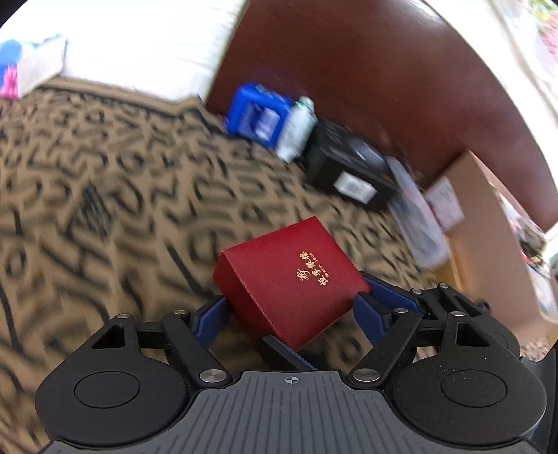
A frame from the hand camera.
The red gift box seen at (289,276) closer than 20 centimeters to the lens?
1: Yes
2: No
1
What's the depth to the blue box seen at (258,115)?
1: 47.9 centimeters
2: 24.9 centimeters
2
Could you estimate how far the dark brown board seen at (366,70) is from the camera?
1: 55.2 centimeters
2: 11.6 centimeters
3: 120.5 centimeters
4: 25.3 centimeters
4
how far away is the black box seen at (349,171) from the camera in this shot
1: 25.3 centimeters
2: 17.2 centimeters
1
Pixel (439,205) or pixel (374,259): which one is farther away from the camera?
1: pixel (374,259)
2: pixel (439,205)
2
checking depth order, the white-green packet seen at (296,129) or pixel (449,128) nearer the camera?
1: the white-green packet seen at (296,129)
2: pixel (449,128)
1
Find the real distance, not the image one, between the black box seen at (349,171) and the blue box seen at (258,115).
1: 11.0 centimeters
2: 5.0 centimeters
1
